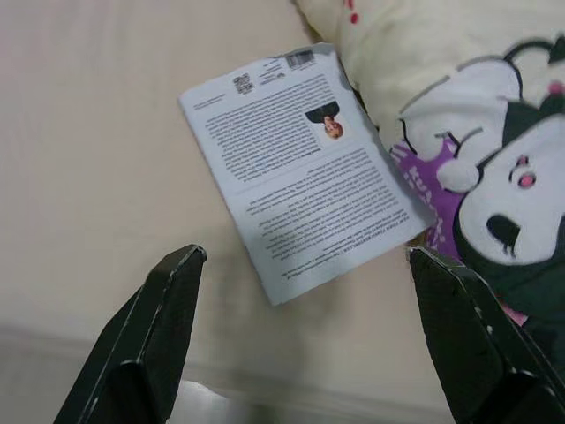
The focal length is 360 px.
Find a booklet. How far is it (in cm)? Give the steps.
Pixel: (319, 199)
Edges: (260, 60), (354, 267)
Size in the image = sqrt((354 - 260)^2 + (267 - 60)^2) = 227 px
Real size: about 19.7 cm
Distance = focal length * real size / size in the image = 360 * 19.7 / 227 = 31.2 cm
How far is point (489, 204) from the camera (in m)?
0.213
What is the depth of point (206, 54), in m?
0.329
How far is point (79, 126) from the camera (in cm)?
30.0
